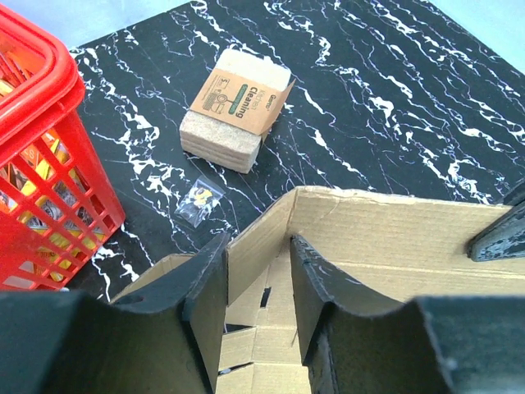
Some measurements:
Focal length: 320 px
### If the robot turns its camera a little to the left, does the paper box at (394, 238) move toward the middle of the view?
No

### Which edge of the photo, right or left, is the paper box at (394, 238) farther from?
Left

